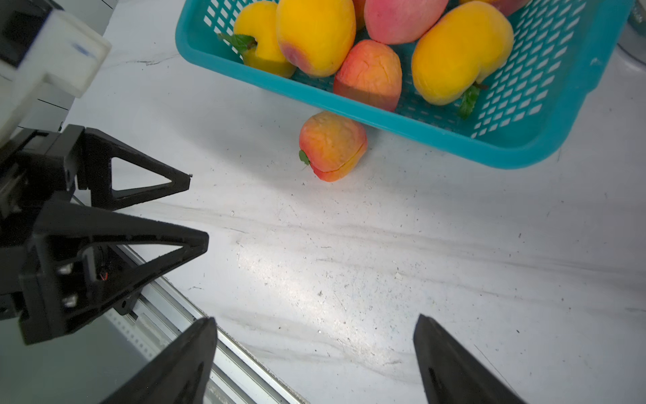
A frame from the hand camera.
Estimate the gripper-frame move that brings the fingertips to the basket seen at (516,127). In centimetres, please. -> Right by 15.9 centimetres, then up by 5.7 centimetres, then forward by 12.4 centimetres
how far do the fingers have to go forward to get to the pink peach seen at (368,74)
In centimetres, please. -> Approx. 18.8 centimetres
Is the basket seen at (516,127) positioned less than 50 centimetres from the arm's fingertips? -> Yes
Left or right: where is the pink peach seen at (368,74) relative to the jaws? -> Right
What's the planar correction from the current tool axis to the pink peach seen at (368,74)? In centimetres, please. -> Right by 5.1 centimetres, then up by 9.3 centimetres
